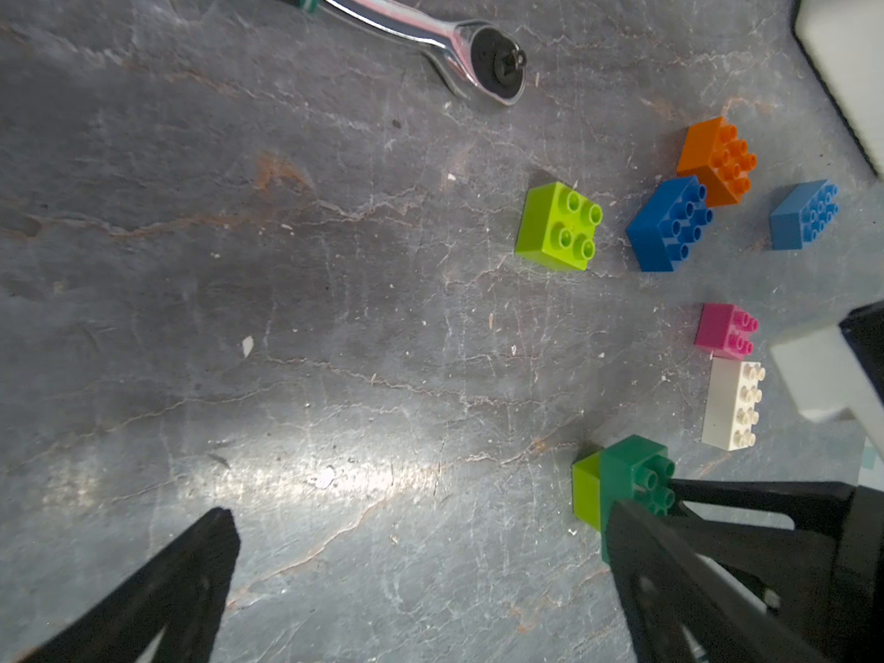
(1) If a cord tied at the lens exactly reached the orange brick at <716, 159>, would it be too short for the chrome ratchet? Format: JSON
Solution: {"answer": "no"}
(2) To focus on the orange brick at <716, 159> instead of the chrome ratchet, should a photographer set the lens farther or nearer? Format: JSON
Solution: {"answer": "farther"}
(3) To give the lime brick at <558, 227> more sideways clearance from the orange brick at <716, 159>, which way should the lime brick at <558, 227> be slid in the image, left or right? Format: JSON
Solution: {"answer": "left"}
(4) Which side of the orange brick at <716, 159> would I tap, right or left as seen in the image, to move it closer to the lime brick at <558, 227>? Format: JSON
Solution: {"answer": "right"}
(5) From the camera's view, to catch the chrome ratchet before it topples sideways into the white brick at <732, 404>, put the support on its left or right side? Format: JSON
Solution: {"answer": "right"}
(6) Sweeping sideways from the photo's centre, which direction gets you to the edge without ever passing the paler blue brick at <802, 215>, right or left? Format: JSON
Solution: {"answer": "left"}
